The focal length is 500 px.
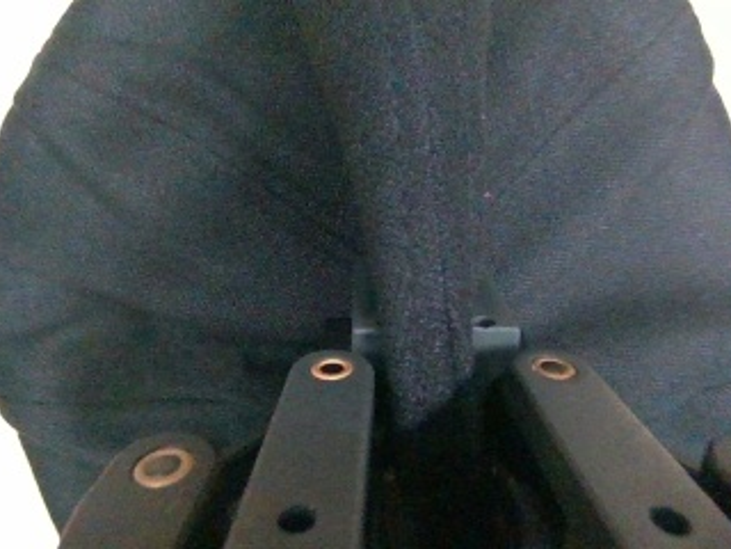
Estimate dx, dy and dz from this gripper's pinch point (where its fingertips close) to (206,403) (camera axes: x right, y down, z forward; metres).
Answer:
(-0.058, 0.031, 0.035)

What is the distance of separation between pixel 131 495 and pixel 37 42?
180mm

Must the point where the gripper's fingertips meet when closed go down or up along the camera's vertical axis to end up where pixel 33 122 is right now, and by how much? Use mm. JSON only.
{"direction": "up", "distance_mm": 49}

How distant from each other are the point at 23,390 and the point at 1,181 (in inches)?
2.45

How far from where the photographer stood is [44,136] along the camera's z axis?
0.446ft

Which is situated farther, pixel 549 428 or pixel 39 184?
pixel 39 184

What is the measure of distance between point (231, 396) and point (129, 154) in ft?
0.246

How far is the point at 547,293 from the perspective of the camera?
0.147m

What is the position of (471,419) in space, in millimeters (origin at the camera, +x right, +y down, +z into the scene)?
(17, 23, 80)

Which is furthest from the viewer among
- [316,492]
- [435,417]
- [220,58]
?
[220,58]

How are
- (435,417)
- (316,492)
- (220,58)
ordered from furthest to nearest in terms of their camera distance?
(220,58), (435,417), (316,492)

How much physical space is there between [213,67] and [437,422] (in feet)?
0.364

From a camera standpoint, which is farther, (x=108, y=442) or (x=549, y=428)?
(x=108, y=442)

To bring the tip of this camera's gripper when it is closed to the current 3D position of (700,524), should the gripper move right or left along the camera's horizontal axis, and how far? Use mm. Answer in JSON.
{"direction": "right", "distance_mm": 23}

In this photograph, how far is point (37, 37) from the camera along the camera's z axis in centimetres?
17.3

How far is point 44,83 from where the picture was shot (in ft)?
0.442

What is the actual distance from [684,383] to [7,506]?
234mm

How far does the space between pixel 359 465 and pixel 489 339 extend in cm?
3.4

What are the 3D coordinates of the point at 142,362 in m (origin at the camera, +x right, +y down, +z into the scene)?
(-0.066, 0.026, 0.147)

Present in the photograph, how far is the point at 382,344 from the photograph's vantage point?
0.084 metres

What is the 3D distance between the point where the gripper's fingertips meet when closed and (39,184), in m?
0.110

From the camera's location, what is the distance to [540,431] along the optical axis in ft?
0.211

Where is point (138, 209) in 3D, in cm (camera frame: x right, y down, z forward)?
(-6.3, -1.8, 13.7)

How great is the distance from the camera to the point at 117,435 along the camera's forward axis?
0.147 meters

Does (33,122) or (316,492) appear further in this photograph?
(33,122)

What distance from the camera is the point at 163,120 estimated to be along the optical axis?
5.32 inches

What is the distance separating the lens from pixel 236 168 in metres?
0.138
